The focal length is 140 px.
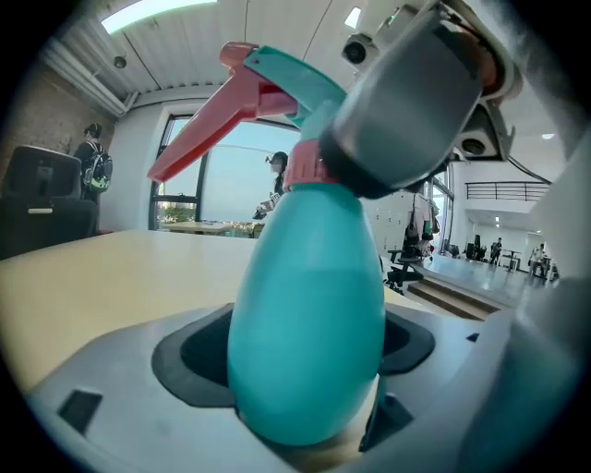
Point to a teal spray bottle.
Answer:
[309,324]

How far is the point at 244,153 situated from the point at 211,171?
55.4 cm

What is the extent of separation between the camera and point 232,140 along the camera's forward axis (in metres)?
1.732

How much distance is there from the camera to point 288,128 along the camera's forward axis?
191.1 cm

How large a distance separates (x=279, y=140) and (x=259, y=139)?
0.302 m

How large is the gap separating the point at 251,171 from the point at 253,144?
0.428 metres

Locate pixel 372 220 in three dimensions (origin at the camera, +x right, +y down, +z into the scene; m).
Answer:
(1.073, -0.226, 1.840)

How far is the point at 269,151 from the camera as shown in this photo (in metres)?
1.921

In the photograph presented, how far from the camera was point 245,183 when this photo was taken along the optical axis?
191.7 centimetres

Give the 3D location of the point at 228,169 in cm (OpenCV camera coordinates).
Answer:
(-100.5, -97.8, 180.8)

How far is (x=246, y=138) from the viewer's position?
178.2 cm

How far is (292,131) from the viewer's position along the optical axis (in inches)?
76.78

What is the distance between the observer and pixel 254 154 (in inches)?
73.70

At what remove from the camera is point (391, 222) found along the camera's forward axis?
1.950 meters
